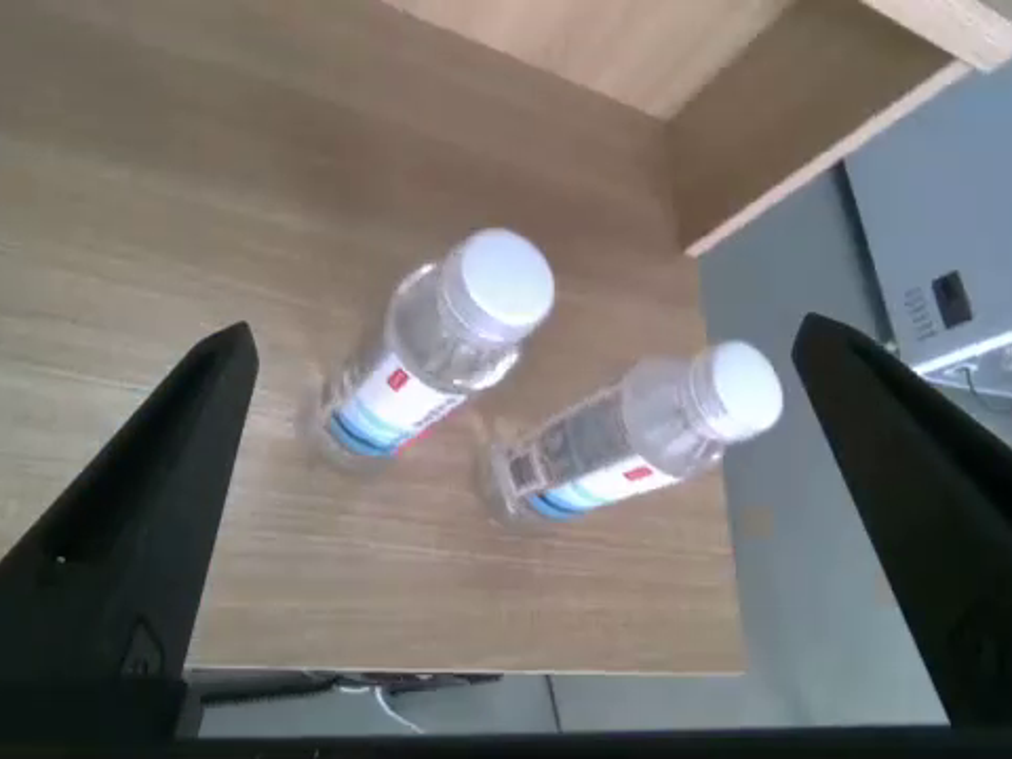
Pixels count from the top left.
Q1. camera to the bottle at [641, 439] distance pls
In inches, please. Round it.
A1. 12 in.

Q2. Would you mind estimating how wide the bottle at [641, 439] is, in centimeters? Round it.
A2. 5 cm.

